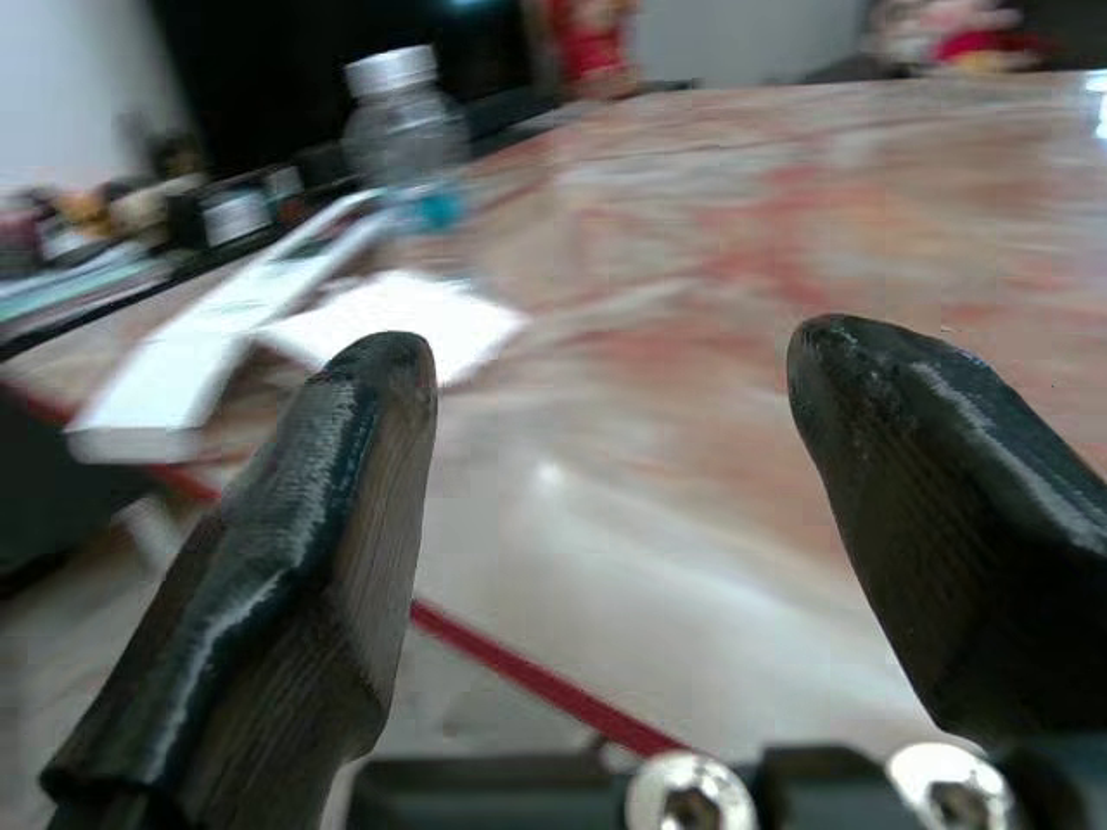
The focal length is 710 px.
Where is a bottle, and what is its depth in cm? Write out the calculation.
Pixel: (405, 142)
Opposite edges: (403, 49), (409, 267)
Size in pixels = √((409 - 403)² + (267 - 49)²) = 218 px
Real size ≈ 11.4 cm
Distance = focal length × real size / size in pixels = 710 × 11.4 / 218 = 37.1 cm
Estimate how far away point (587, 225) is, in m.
0.516
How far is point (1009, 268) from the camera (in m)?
0.358
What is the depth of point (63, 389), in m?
0.407
